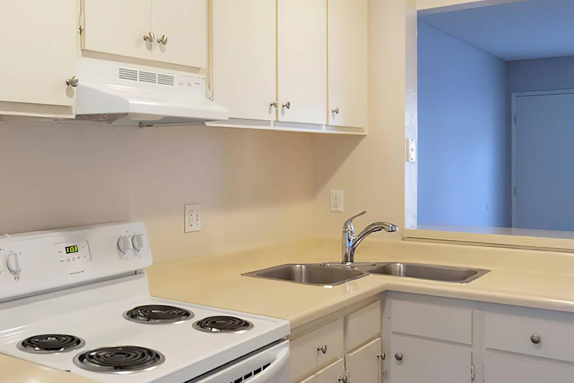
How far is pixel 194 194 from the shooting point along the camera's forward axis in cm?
269

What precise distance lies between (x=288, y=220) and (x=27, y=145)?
1.70m

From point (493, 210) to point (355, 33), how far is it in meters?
4.12

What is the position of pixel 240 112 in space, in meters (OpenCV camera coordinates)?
(-0.18, -0.29, 2.35)

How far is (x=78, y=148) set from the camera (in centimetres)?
211

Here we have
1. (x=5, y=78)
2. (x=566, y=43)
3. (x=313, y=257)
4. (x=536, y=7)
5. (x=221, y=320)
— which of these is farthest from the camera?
(x=566, y=43)

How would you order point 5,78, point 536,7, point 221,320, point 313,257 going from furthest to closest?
1. point 536,7
2. point 313,257
3. point 221,320
4. point 5,78

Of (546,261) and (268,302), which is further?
(546,261)

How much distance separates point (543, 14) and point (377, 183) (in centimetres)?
240

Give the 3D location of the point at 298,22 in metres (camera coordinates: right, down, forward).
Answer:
(0.04, -0.70, 2.72)

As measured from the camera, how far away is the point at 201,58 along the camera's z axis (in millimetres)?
2135

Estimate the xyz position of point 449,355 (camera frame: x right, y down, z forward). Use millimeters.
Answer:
(581, 606, 2637)

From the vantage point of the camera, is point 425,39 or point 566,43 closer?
point 425,39

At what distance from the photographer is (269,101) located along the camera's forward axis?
2.52 meters

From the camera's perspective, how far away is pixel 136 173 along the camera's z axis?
237 centimetres

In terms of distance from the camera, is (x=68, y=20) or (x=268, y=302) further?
(x=268, y=302)

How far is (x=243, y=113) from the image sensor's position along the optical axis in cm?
237

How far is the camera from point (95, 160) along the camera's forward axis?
2183mm

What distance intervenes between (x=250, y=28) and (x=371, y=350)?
1307 millimetres

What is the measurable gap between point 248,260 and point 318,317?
78cm

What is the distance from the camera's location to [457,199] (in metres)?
5.93

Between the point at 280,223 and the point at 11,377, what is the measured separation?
6.80ft

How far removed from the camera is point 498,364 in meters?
2.57
